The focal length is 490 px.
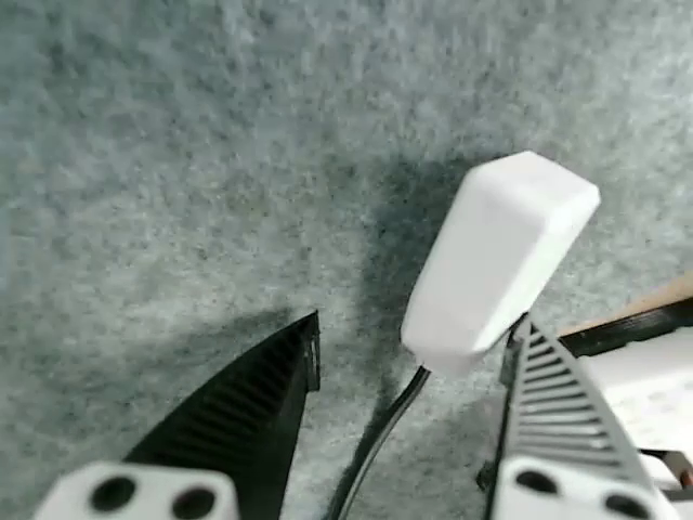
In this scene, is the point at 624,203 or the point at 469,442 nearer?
the point at 624,203

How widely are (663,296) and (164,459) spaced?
138 mm

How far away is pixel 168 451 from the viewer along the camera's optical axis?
3.21 inches

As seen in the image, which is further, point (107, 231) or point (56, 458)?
point (56, 458)

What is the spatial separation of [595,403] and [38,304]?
123mm

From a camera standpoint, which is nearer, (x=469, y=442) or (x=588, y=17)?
(x=588, y=17)

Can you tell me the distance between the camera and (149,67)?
96 millimetres

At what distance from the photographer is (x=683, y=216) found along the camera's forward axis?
128 millimetres

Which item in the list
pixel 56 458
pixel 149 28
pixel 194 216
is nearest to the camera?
pixel 149 28

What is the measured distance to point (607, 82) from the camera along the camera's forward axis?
0.108 metres

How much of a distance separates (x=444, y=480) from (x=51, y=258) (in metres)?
0.143

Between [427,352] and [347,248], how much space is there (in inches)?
1.28

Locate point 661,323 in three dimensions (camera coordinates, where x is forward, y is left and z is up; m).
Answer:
(0.146, -0.094, -0.019)

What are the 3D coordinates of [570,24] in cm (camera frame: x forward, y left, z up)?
(10.1, -4.6, 4.8)

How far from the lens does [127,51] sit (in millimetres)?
94

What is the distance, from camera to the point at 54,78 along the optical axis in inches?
3.74

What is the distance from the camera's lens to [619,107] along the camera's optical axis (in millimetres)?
111

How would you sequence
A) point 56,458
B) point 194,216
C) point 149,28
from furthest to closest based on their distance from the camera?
point 56,458
point 194,216
point 149,28

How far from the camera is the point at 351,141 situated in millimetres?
108

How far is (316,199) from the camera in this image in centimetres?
11.5

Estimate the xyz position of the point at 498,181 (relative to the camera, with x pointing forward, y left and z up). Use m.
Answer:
(0.088, -0.027, 0.014)

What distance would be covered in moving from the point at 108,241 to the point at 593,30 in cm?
11.5

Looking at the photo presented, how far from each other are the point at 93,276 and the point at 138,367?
30 millimetres
